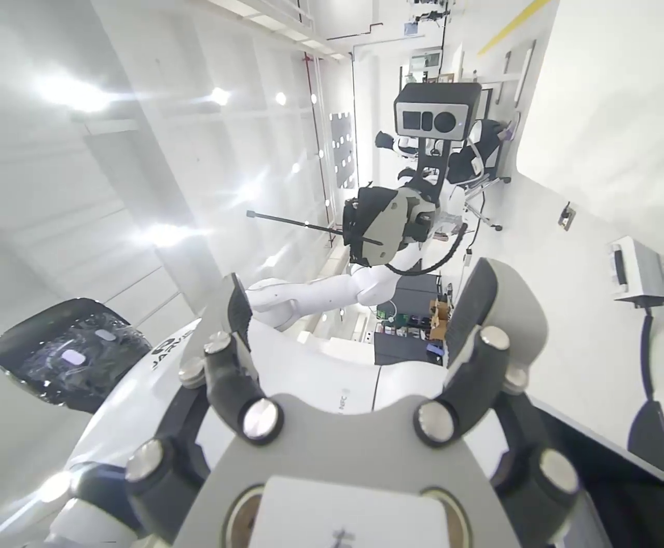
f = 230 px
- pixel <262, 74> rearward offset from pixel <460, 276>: 1.35 m
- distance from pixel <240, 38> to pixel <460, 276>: 6.08 m
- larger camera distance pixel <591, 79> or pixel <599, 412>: Pixel <599, 412>
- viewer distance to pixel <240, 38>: 4.52 m
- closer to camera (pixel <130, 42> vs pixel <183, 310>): Pixel <130, 42>
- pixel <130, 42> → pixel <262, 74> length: 2.40 m
